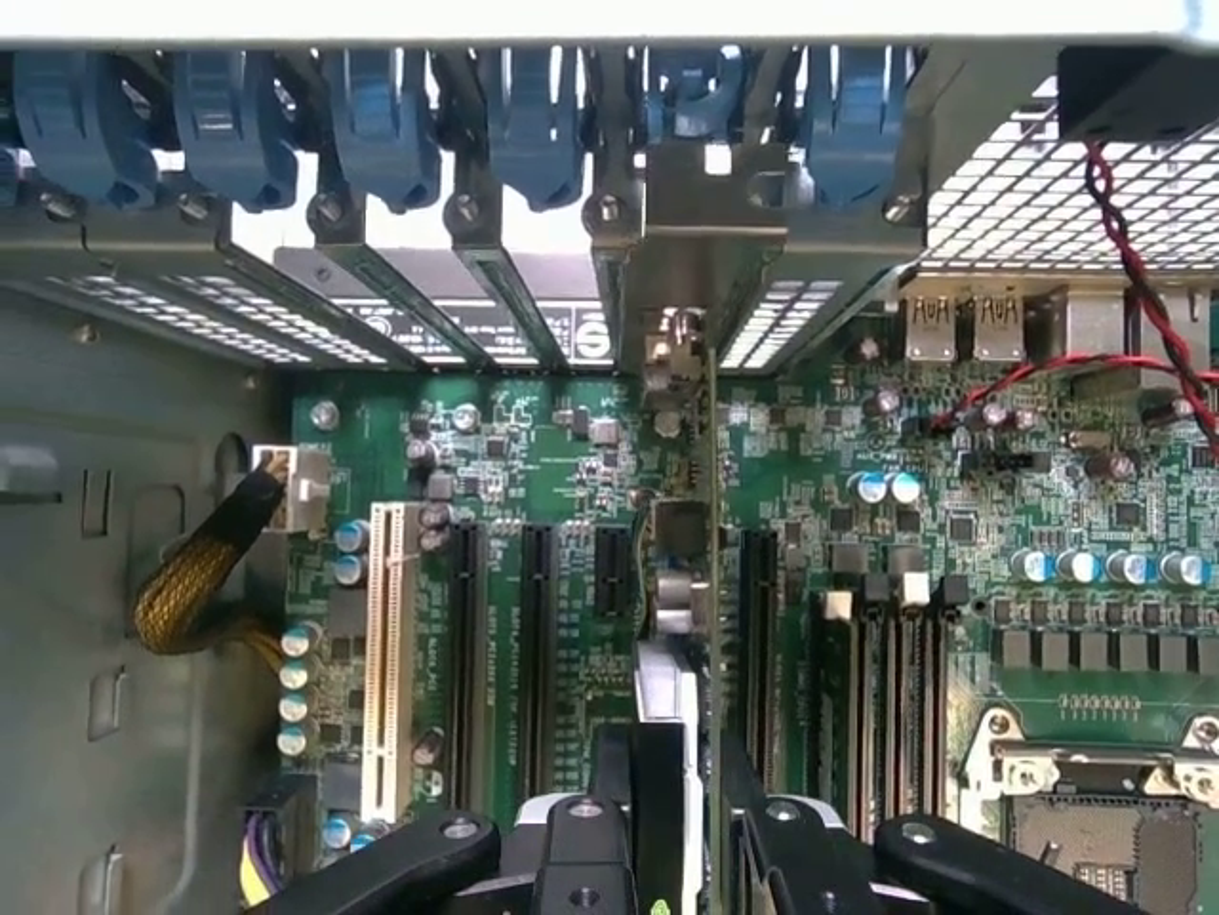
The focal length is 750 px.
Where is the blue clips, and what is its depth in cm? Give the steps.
Pixel: (381, 132)
Endpoints: (338, 136), (431, 122)
Span in the image = √((431 − 338)² + (136 − 122)²) = 94 px
Actual span ≈ 1.2 cm
Distance from the camera = focal length × actual span ÷ span in the image = 750 × 1.2 ÷ 94 = 9.6 cm
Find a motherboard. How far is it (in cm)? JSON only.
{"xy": [517, 458], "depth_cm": 21.8}
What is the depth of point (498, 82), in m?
0.094
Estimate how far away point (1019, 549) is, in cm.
21.0
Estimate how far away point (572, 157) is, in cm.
9.6
